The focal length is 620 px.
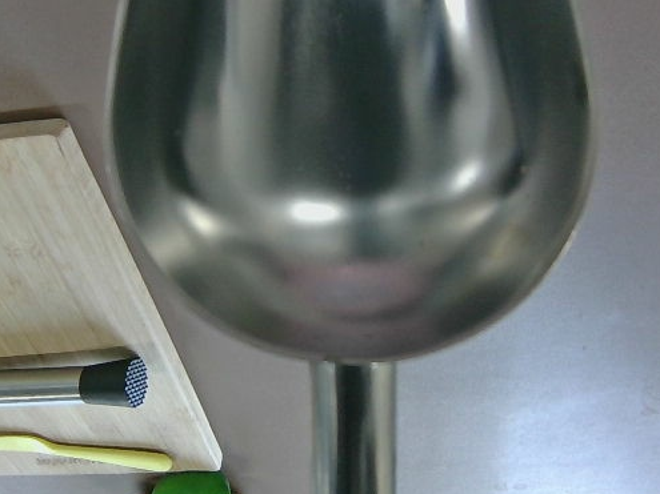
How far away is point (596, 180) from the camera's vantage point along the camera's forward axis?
12.62 inches

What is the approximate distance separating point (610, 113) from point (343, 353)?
230mm

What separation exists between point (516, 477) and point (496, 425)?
8.5 cm

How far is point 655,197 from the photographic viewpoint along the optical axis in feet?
1.079

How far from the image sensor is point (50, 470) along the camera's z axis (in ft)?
1.702

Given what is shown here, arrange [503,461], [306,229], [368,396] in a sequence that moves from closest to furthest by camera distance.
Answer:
[368,396] < [306,229] < [503,461]

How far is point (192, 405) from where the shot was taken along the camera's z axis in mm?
450

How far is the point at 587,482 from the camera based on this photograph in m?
0.536

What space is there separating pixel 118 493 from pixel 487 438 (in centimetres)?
34.0

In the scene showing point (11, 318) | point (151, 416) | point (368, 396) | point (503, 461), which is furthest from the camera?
point (503, 461)

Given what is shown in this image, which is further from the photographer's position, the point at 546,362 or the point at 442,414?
the point at 442,414

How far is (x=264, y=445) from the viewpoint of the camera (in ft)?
1.671

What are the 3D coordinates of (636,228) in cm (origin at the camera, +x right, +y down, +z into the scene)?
(16.6, -1.0, 34.3)

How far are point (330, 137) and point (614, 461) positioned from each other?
0.453 meters

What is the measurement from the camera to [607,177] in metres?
0.320

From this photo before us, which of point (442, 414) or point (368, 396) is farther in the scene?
point (442, 414)

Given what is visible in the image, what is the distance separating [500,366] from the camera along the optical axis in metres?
0.429

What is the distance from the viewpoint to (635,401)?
0.453m

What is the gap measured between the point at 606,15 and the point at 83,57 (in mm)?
231

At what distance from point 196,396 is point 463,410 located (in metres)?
0.199

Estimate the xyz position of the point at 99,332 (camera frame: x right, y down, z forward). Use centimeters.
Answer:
(-14.8, 5.5, 38.9)

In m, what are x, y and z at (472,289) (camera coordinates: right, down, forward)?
(0.041, 0.012, 0.182)

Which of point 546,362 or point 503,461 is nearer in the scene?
point 546,362
